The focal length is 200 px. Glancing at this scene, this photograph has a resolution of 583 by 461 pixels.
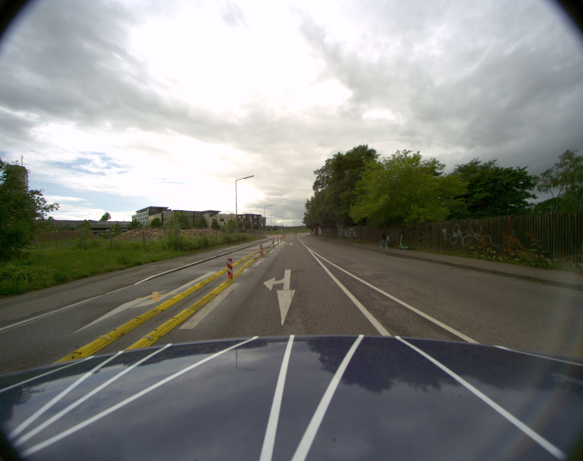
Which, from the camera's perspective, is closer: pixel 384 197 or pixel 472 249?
pixel 472 249

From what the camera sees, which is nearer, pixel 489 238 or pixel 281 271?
pixel 281 271

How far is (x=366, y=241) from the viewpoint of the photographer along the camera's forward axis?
23.8 metres

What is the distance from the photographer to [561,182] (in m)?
47.7

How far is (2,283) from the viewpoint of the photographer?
19.4 ft

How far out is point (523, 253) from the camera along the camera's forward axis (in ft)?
26.7

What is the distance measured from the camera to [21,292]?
18.0 ft

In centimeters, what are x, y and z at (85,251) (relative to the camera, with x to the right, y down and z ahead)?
(-1521, 141, 1503)

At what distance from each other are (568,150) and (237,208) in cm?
7431

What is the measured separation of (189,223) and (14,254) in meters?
60.2

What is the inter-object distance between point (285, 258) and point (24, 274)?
10026 mm

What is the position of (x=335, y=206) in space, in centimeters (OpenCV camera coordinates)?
(611, -386, 2957)

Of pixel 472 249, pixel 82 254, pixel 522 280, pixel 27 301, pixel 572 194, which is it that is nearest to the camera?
pixel 27 301

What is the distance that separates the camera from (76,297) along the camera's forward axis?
18.4 feet

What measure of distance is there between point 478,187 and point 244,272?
6187 cm

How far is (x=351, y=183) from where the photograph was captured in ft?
82.8

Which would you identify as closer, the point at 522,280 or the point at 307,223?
the point at 522,280

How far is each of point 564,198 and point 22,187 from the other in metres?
85.2

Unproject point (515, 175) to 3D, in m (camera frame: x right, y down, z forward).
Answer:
(50.15, -12.99, 46.04)

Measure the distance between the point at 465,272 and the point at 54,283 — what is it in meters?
14.7

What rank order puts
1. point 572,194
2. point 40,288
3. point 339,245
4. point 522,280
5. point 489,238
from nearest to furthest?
point 40,288 → point 522,280 → point 489,238 → point 339,245 → point 572,194

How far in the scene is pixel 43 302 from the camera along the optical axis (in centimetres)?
524

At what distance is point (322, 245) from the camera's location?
77.9ft
